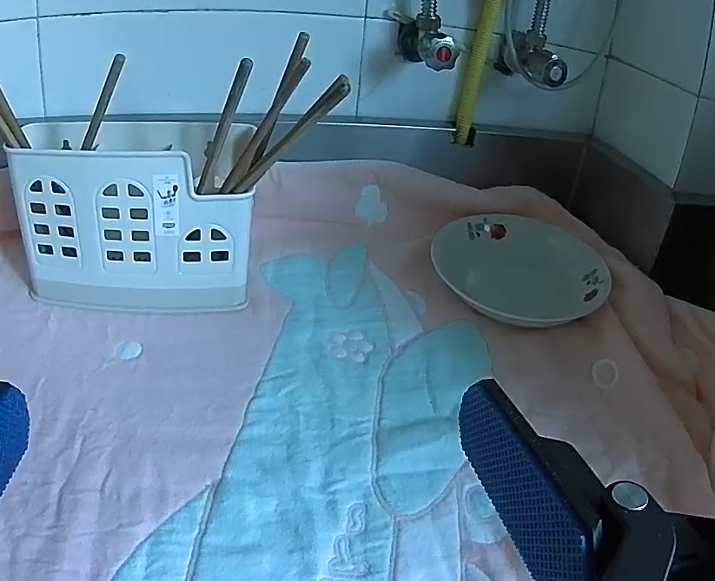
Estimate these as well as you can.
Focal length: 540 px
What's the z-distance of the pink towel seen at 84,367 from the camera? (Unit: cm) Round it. approximately 35 cm
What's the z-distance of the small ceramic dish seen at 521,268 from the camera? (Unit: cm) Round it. approximately 53 cm
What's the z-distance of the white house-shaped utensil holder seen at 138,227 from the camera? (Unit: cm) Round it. approximately 37 cm
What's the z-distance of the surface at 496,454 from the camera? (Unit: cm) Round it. approximately 10 cm
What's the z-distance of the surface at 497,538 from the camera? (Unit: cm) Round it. approximately 29 cm
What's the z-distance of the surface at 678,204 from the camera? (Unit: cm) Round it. approximately 49 cm
